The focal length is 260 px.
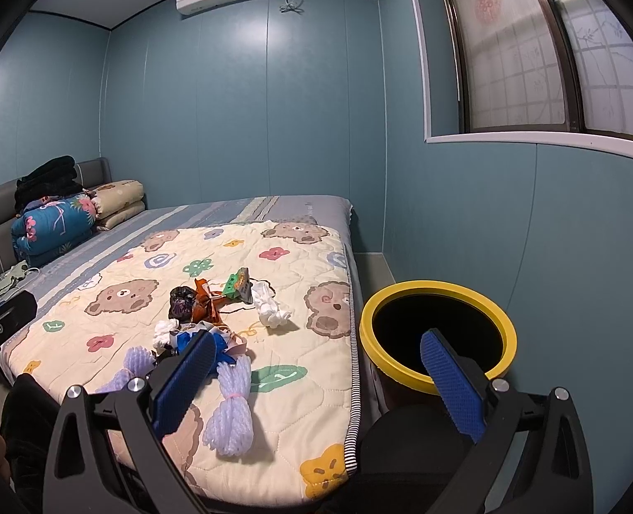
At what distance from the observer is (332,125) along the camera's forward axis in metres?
1.653

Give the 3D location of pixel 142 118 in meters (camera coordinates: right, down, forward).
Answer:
(-1.559, -1.237, 1.635)

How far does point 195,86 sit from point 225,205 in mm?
1072

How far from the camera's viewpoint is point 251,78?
1525 mm

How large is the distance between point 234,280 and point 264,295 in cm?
9.8

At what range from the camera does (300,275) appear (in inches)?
23.62

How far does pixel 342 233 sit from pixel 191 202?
149.8 centimetres

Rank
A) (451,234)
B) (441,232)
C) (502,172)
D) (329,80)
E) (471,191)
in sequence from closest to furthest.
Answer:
(502,172) < (471,191) < (451,234) < (441,232) < (329,80)

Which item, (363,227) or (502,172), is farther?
(363,227)

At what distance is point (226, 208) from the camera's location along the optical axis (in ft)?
5.299

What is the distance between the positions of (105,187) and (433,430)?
7.849 feet

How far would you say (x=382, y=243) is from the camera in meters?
1.975

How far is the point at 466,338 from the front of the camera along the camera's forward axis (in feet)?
1.416

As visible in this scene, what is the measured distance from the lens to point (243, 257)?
713mm

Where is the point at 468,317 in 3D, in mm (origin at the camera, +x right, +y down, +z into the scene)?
(299, 119, 430)

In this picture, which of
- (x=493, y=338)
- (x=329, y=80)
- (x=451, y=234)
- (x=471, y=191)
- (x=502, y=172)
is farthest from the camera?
(x=329, y=80)

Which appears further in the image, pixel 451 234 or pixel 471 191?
pixel 451 234

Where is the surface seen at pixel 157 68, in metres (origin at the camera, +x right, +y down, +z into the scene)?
(-1.405, -1.663, 1.448)

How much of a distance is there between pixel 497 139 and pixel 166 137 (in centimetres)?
223.9

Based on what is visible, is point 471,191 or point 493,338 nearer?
point 493,338

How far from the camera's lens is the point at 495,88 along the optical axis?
1.913 feet

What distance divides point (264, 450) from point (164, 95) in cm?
242.2

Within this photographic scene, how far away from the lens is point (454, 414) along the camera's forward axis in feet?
0.241
